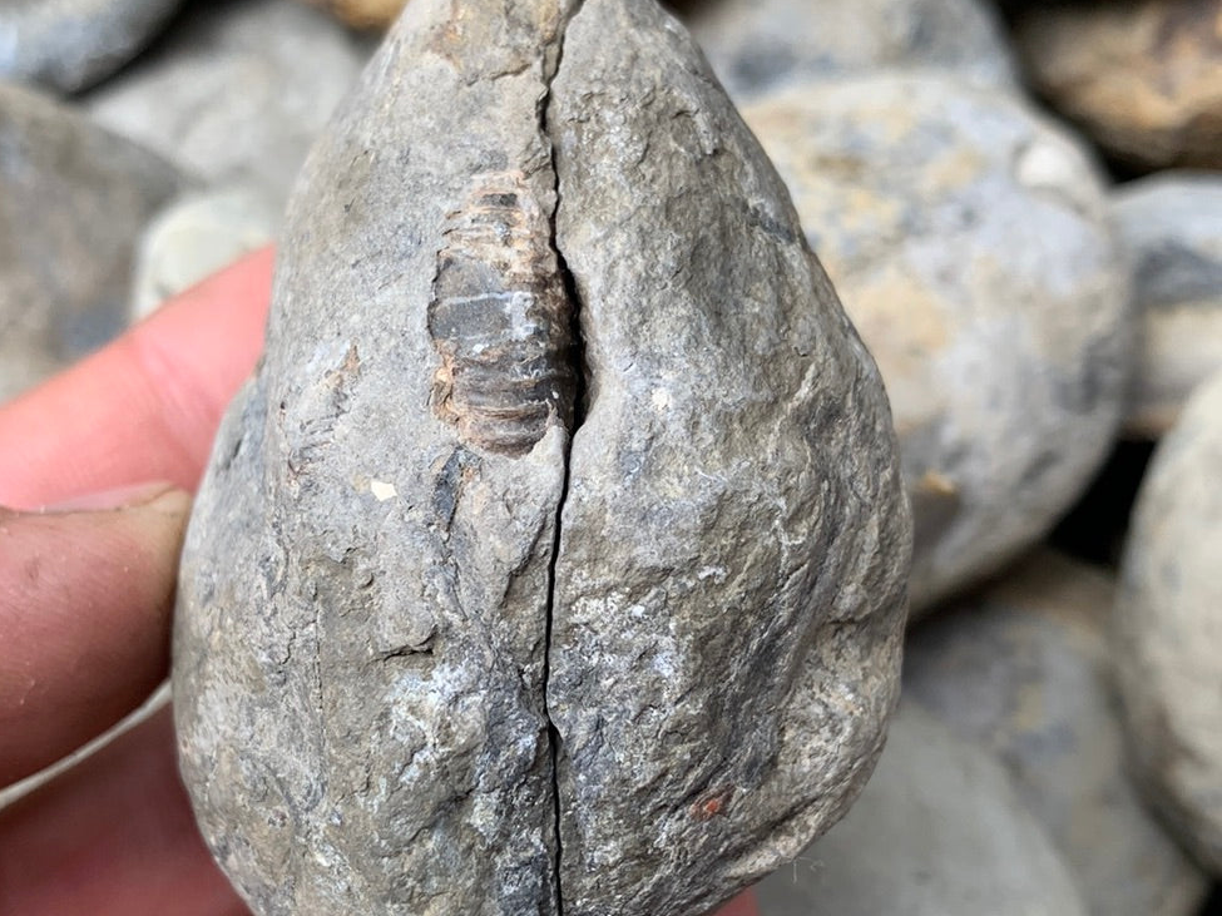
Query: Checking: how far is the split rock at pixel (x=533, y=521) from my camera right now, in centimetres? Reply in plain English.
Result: Along the camera's viewing axis, the split rock at pixel (x=533, y=521) is 16.1 centimetres out.
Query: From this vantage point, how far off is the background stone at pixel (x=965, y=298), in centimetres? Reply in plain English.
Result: The background stone at pixel (x=965, y=298) appears at a camera distance of 23.0 centimetres.
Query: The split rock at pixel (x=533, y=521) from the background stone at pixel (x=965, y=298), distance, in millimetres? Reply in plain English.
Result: The 3D distance between the split rock at pixel (x=533, y=521) and the background stone at pixel (x=965, y=298) comes to 86 millimetres.
